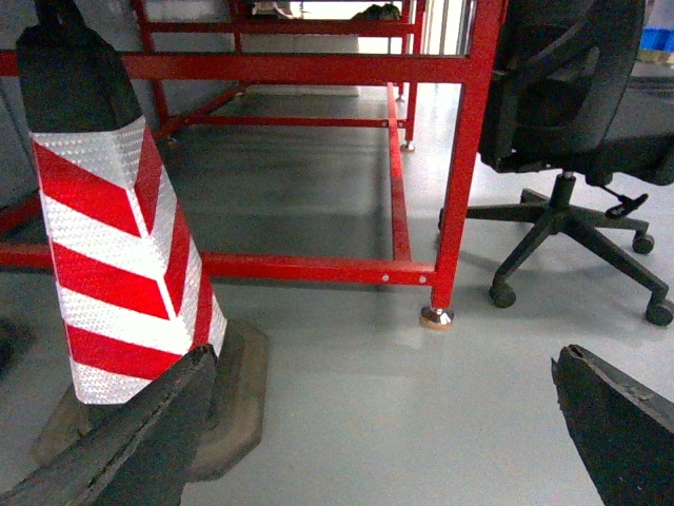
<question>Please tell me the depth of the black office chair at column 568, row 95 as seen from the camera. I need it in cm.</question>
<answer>The camera is separated from the black office chair at column 568, row 95 by 87.4 centimeters.</answer>
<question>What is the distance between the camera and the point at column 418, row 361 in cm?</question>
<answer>The camera is separated from the point at column 418, row 361 by 90.2 centimeters.</answer>
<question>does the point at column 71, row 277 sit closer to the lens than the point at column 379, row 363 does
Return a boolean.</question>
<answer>True</answer>
